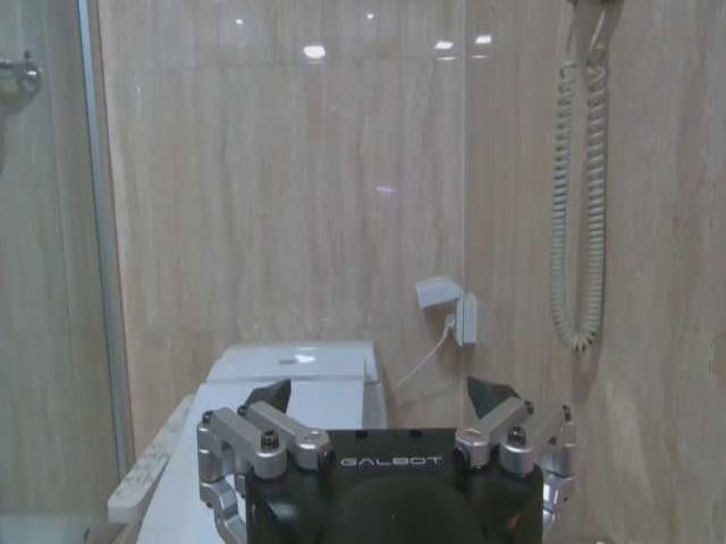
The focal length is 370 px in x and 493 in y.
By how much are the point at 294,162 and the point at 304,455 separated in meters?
1.00

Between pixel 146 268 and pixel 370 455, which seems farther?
pixel 146 268

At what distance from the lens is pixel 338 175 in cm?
107.1

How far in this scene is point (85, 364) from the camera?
1.07 m

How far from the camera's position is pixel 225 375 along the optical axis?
0.87 metres

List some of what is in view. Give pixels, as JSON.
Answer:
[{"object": "lid", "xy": [298, 388]}]

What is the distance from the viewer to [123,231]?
1100mm

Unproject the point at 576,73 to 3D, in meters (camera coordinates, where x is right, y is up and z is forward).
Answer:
(0.255, 0.187, 0.441)

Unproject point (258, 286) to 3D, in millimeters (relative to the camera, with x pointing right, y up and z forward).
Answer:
(-331, -19, 1111)

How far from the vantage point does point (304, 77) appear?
104.7cm

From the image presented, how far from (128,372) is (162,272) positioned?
278mm

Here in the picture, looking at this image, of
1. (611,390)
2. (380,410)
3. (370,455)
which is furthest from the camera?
(380,410)

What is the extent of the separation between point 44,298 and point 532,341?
4.188 feet

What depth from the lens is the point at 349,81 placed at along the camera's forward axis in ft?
3.44

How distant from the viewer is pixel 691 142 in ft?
1.01

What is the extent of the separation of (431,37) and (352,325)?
66.9 centimetres

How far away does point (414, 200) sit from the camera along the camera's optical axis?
107.5 centimetres

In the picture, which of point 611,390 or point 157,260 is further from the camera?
point 157,260
